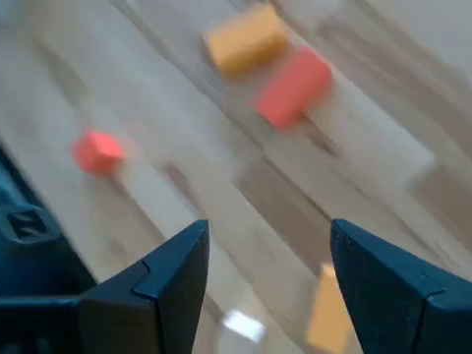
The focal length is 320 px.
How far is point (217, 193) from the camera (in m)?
0.292
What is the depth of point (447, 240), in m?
0.234
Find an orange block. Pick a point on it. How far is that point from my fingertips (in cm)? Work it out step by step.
Where the fingertips would meet: pixel (274, 231), depth ~ 10.9 cm
Orange block: pixel (301, 82), depth ~ 24.0 cm
Ahead = object depth - fingertip depth = 24.0 - 10.9 = 13.1 cm
Right of the fingertips ~ 3.3 cm
Down from the fingertips ~ -9.0 cm
Total distance = sqrt(ahead**2 + right**2 + down**2) = sqrt(13.1**2 + 3.3**2 + (-9.0)**2) = 16.2 cm
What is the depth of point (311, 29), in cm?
26.7
